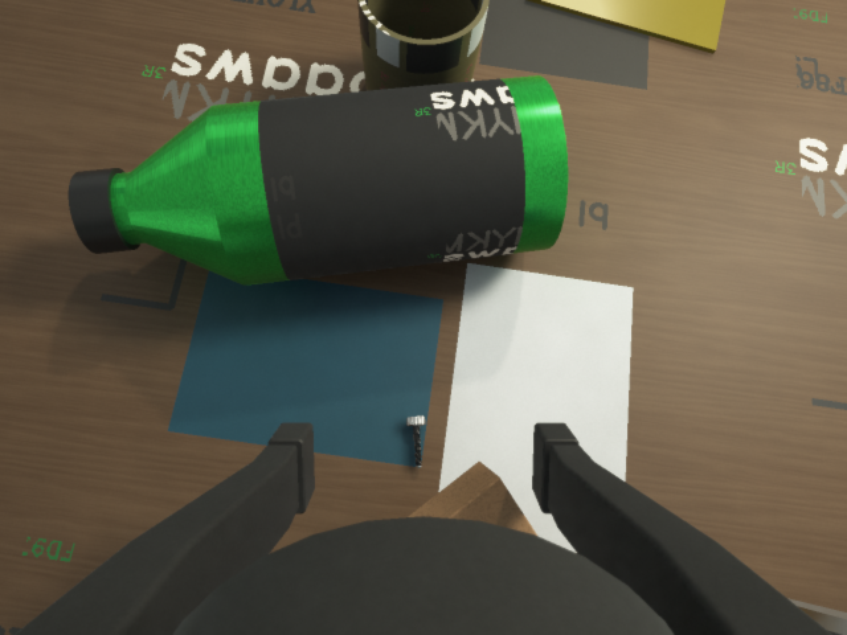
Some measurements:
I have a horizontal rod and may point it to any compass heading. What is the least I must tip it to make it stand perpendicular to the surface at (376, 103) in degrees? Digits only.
65

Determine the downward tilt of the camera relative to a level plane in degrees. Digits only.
74

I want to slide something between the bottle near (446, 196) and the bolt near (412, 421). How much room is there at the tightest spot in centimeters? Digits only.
5.8

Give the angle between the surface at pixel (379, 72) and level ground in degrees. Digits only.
89

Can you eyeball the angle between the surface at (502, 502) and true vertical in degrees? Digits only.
66

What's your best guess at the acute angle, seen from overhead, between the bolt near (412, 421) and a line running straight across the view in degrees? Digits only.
86

